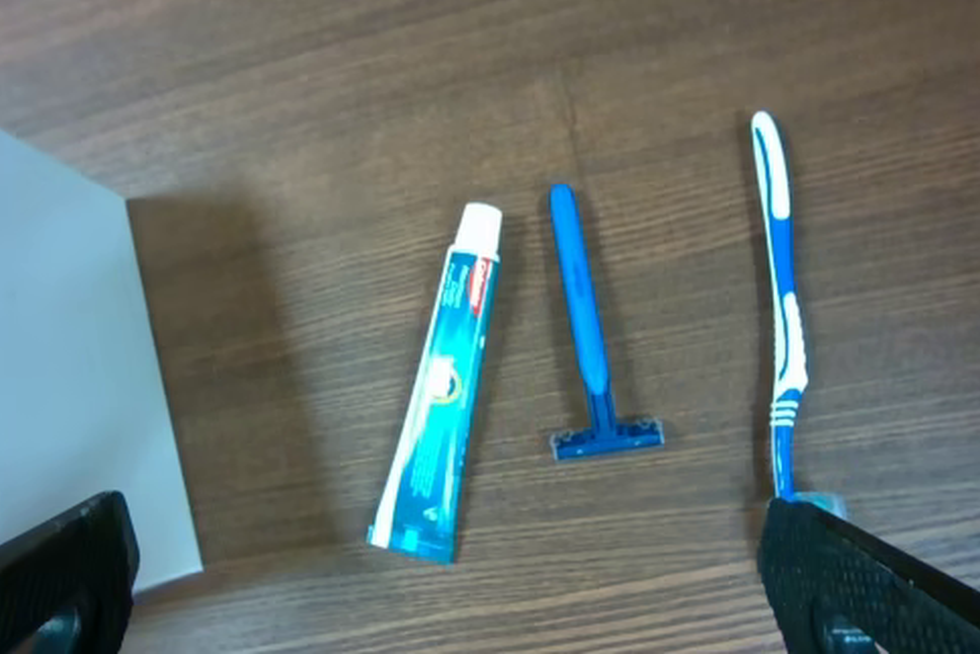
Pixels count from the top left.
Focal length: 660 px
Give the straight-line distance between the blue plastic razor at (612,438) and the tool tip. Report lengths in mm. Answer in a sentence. The blue plastic razor at (612,438) is located 167 millimeters from the end effector's fingertips.
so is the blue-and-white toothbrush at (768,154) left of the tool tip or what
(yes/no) no
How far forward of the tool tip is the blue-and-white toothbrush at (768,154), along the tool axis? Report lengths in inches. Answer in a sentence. The axial distance from the jaws to the blue-and-white toothbrush at (768,154) is 7.7 inches.
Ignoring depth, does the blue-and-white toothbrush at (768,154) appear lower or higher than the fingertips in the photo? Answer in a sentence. The blue-and-white toothbrush at (768,154) is higher in the photo.
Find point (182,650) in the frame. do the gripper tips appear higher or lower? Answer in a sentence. In the frame, the gripper tips appear higher than point (182,650).
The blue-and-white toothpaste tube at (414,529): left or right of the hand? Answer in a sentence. To line up with the blue-and-white toothpaste tube at (414,529), the gripper must shift left.
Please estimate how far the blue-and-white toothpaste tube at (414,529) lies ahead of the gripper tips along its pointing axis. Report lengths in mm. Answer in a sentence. The approach depth from the fingertips to the blue-and-white toothpaste tube at (414,529) is about 124 millimeters.
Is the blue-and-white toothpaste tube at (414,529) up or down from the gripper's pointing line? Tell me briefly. It's down in the gripper's frame.
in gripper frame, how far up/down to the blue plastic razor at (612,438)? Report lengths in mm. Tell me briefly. You'd move 85 millimeters down.
